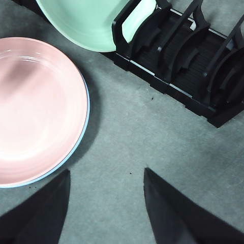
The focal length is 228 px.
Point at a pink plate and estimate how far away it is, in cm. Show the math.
Location: (10, 112)
Opposite edges: (14, 37), (14, 186)
Span in the image = 186 - 37 = 149 px
Actual span ≈ 19.9 cm
Depth = focal length · actual span / span in the image = 228 · 19.9 / 149 = 30.5 cm
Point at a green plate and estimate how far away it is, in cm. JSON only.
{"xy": [86, 20], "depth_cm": 30.3}
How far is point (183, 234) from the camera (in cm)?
7.2
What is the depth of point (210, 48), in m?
0.33
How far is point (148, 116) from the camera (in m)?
0.31
